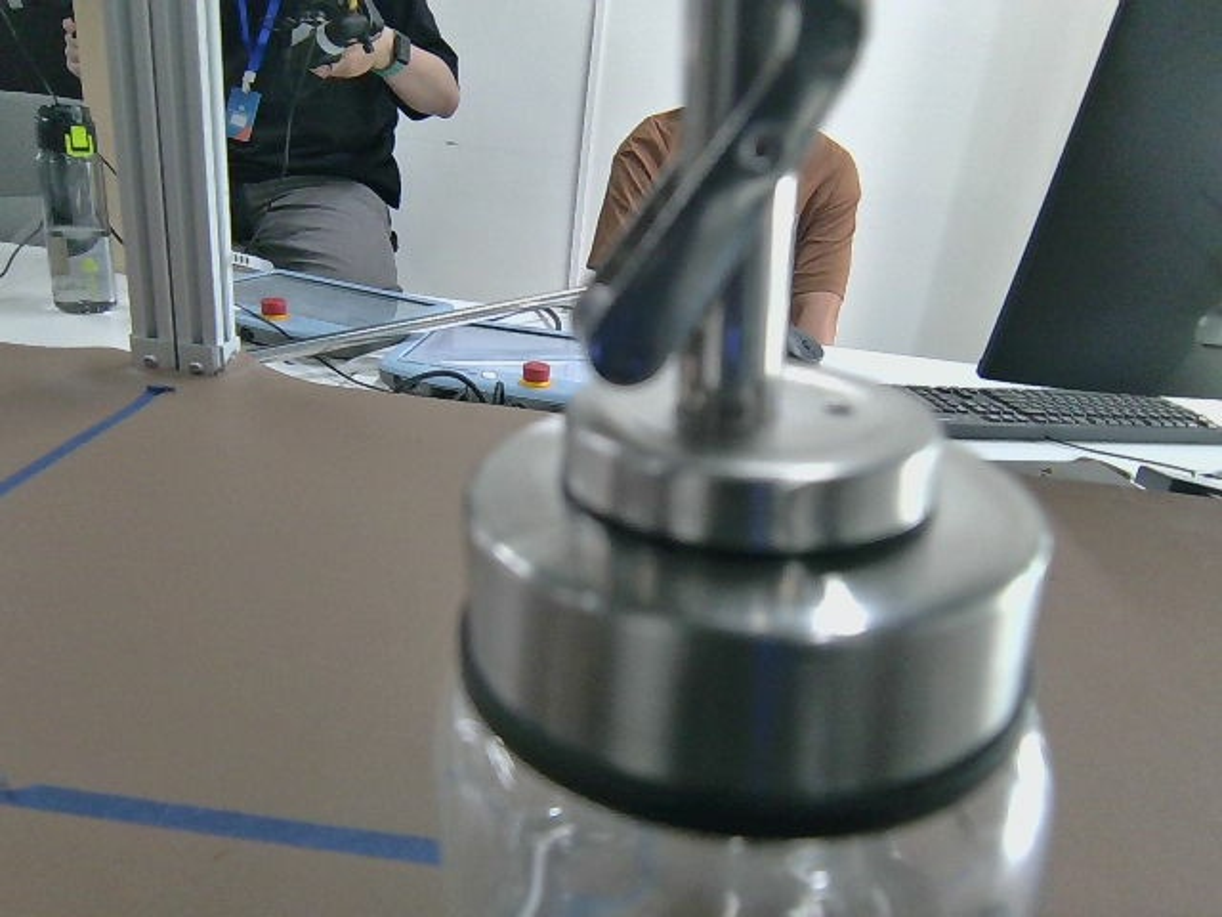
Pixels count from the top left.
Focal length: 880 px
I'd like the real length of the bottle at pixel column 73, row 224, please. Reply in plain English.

Along its longest axis, the bottle at pixel column 73, row 224 measures 240 mm.

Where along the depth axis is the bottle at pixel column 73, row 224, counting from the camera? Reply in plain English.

The depth at the bottle at pixel column 73, row 224 is 1038 mm.

